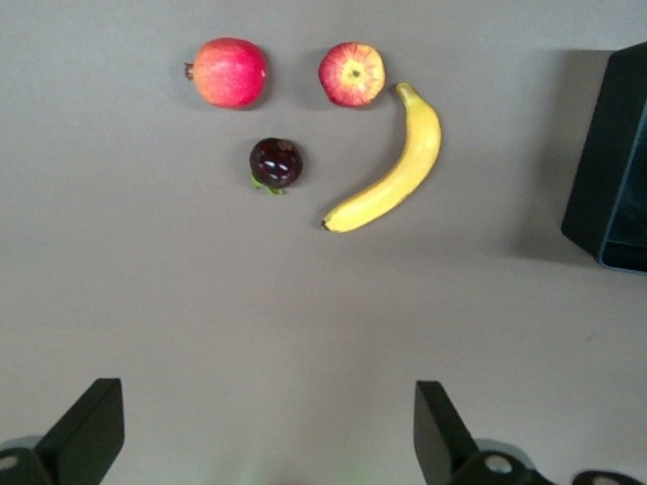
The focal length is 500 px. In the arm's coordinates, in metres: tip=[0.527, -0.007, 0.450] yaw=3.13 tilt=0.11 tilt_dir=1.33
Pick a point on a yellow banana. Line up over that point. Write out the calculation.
Yellow banana: pixel (385, 195)
Going straight down, the gripper lands at: (300, 196)
Offset right in the image ≈ 0.098 m
Offset up in the image ≈ 0.006 m
Image right, in the arm's axes = (cos(yaw), sin(yaw)) = (cos(3.13), sin(3.13)) = (-1.000, 0.012)
Image up, in the arm's axes = (-sin(yaw), cos(yaw)) = (-0.012, -1.000)
Move = offset right × image right + offset up × image up = 0.098 × (-1.000, 0.012) + 0.006 × (-0.012, -1.000) = (-0.098, -0.005) m
New position = tip + move = (0.527, -0.007) + (-0.098, -0.005) = (0.429, -0.012) m
Distance to move = √((-0.098)² + (-0.005)²) = 0.098 m
Lined up before moving (within 0.02 m)? 0.098 ≥ 0.02, so no
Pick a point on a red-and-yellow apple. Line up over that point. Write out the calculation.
Red-and-yellow apple: pixel (350, 69)
Going straight down, the gripper lands at: (300, 196)
Offset right in the image ≈ 0.056 m
Offset up in the image ≈ 0.143 m
Image right, in the arm's axes = (cos(yaw), sin(yaw)) = (cos(3.13), sin(3.13)) = (-1.000, 0.012)
Image up, in the arm's axes = (-sin(yaw), cos(yaw)) = (-0.012, -1.000)
Move = offset right × image right + offset up × image up = 0.056 × (-1.000, 0.012) + 0.143 × (-0.012, -1.000) = (-0.058, -0.142) m
New position = tip + move = (0.527, -0.007) + (-0.058, -0.142) = (0.469, -0.149) m
Distance to move = √((-0.058)² + (-0.142)²) = 0.153 m
Lined up before moving (within 0.02 m)? 0.153 ≥ 0.02, so no
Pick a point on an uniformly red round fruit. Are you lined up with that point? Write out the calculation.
Uniformly red round fruit: pixel (228, 67)
Going straight down, the gripper lands at: (300, 196)
Offset right in the image ≈ -0.071 m
Offset up in the image ≈ 0.148 m
Image right, in the arm's axes = (cos(yaw), sin(yaw)) = (cos(3.13), sin(3.13)) = (-1.000, 0.012)
Image up, in the arm's axes = (-sin(yaw), cos(yaw)) = (-0.012, -1.000)
Move = offset right × image right + offset up × image up = -0.071 × (-1.000, 0.012) + 0.148 × (-0.012, -1.000) = (0.069, -0.149) m
New position = tip + move = (0.527, -0.007) + (0.069, -0.149) = (0.596, -0.156) m
Distance to move = √(0.069² + (-0.149)²) = 0.164 m
Lined up (within 0.02 m)? 0.164 ≥ 0.02, so no
